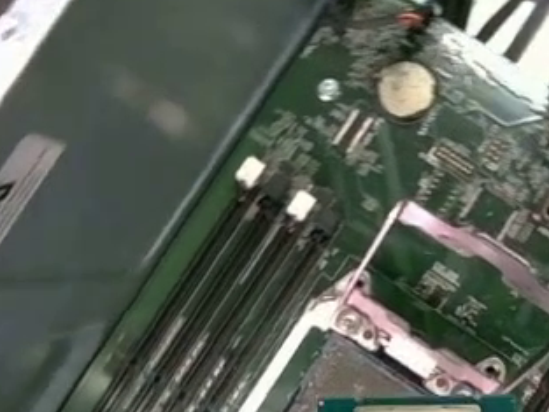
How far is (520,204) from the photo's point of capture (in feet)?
0.775

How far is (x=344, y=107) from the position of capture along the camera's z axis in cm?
24.9

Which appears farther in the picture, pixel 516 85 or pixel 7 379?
pixel 516 85

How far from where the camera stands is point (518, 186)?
237mm

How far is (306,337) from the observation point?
0.797 ft

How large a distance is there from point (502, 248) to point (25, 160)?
0.159 meters

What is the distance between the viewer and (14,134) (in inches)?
5.35

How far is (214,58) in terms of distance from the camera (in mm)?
198

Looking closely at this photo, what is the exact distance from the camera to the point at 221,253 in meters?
0.250

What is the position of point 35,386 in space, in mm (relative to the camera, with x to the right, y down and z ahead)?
(-74, 57, 230)

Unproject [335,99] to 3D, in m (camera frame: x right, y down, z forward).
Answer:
(0.022, -0.038, 0.250)

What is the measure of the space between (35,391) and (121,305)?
38 mm

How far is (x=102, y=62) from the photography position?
148 millimetres

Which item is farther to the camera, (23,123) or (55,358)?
(55,358)

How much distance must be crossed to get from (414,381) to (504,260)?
52mm

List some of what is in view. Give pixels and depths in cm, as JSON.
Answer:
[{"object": "coin battery", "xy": [407, 92], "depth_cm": 23.9}, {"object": "cpu cover", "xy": [472, 277], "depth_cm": 23.7}]

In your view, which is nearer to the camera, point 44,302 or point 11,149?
point 11,149

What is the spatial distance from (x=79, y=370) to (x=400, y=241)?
12.1 cm
